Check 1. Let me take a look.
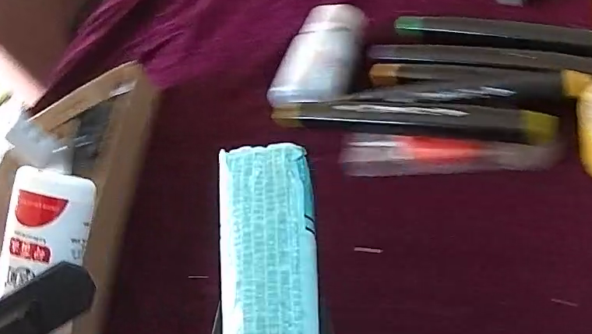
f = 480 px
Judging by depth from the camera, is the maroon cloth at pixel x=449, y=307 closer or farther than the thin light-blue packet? Farther
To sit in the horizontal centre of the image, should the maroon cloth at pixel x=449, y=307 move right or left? Left
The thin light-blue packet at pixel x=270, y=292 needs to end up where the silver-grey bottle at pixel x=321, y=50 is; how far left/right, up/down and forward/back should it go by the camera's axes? Right: 3.1 centimetres, up: 10.5 centimetres and forward: 20.0 centimetres
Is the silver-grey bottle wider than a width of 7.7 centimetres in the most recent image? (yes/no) No
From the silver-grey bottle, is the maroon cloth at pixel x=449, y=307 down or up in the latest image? Down
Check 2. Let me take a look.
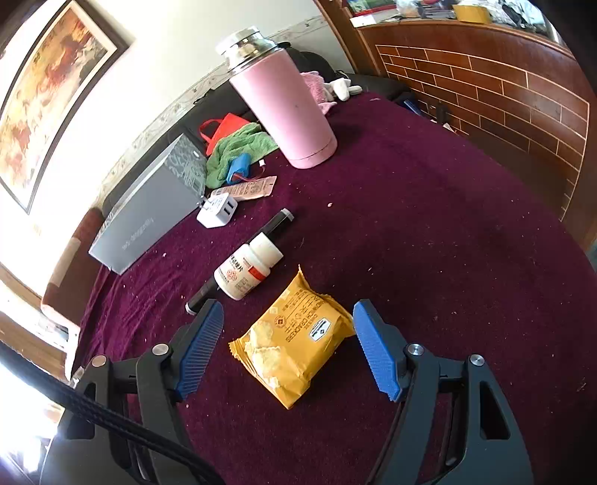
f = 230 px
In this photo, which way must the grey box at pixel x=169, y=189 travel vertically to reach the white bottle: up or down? Down
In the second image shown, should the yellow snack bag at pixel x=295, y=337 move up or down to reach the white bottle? Up
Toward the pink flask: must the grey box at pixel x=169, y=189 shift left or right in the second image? Right
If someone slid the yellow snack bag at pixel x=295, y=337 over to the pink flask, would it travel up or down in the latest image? Up
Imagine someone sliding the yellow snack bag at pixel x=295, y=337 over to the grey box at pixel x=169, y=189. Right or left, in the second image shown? Left
